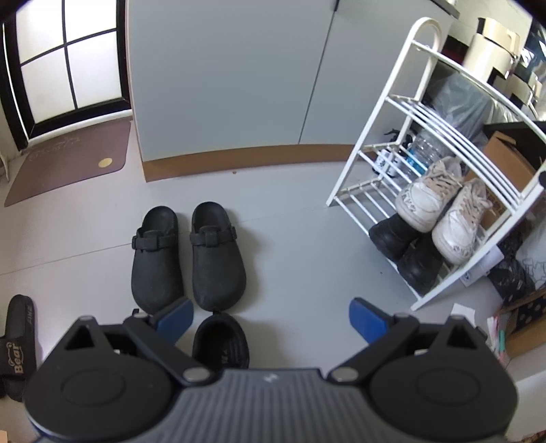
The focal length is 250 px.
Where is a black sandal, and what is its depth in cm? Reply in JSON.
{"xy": [218, 279], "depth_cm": 50.0}
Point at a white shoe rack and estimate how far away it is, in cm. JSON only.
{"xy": [368, 202], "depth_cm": 82.1}
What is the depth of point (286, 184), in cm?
80.2
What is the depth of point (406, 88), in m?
0.687
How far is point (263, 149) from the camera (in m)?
0.766
